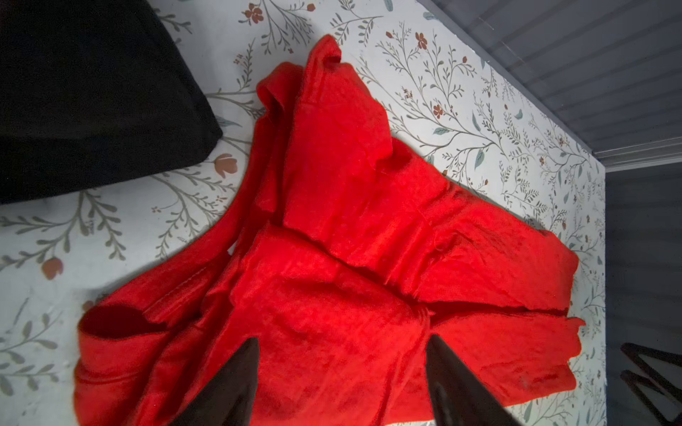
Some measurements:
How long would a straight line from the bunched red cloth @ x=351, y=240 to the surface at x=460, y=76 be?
around 256 millimeters

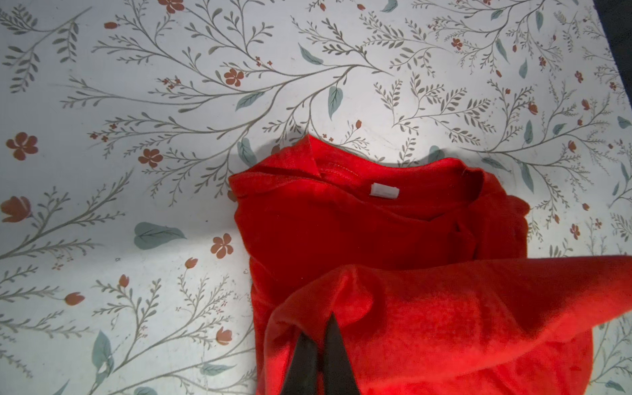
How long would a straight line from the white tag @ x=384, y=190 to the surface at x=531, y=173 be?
around 205 millimeters

